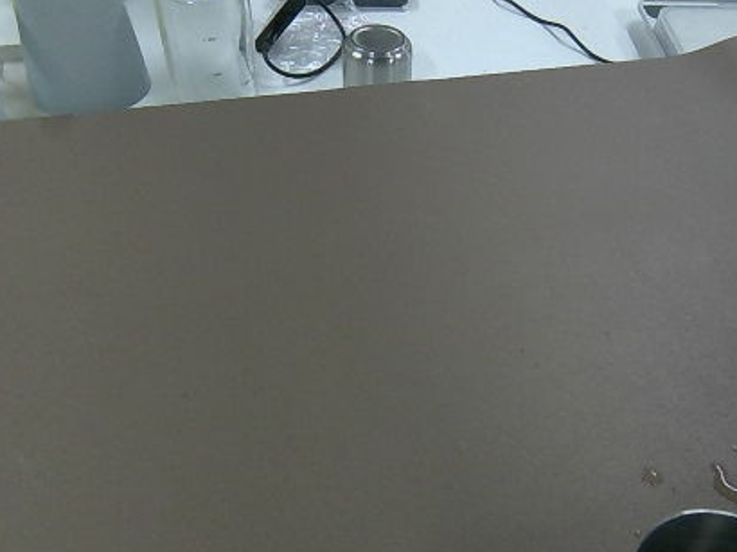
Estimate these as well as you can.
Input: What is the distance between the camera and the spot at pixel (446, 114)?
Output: 51.5 centimetres
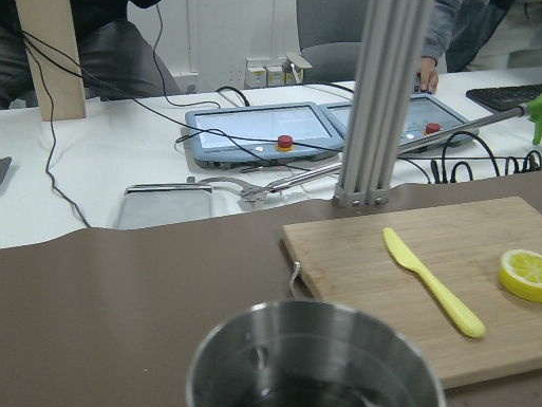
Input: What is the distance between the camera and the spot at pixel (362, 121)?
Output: 58.4 centimetres
